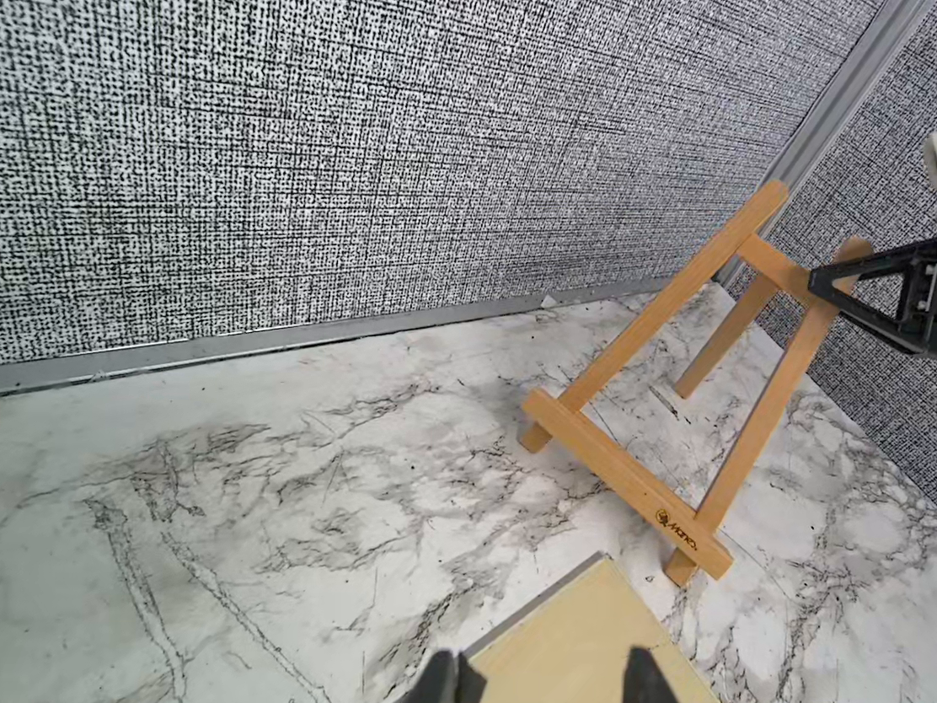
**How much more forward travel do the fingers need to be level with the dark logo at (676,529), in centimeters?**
25.0

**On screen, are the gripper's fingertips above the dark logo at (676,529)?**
no

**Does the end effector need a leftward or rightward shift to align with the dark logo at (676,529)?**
right

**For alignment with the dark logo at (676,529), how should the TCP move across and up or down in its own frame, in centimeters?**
right 10.8 and down 20.6

